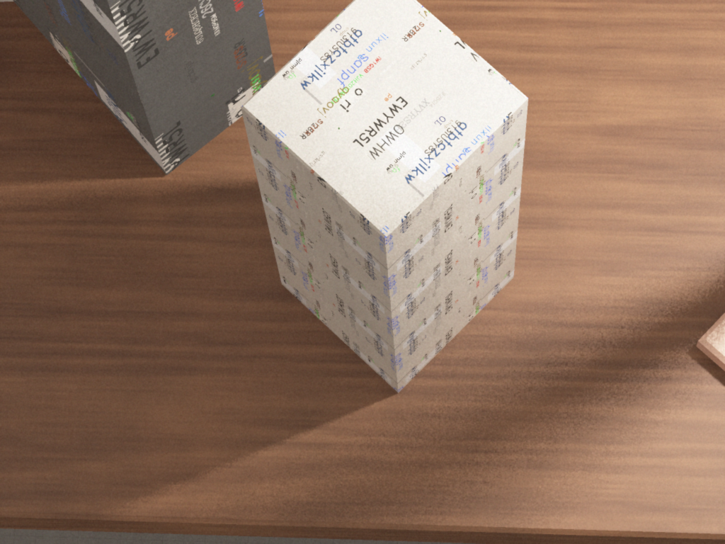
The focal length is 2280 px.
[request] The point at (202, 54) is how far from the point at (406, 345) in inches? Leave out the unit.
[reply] 5.8
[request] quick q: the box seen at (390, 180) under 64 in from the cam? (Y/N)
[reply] Y
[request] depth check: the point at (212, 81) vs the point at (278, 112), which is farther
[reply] point at (212, 81)
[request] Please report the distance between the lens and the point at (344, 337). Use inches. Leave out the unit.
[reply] 38.6
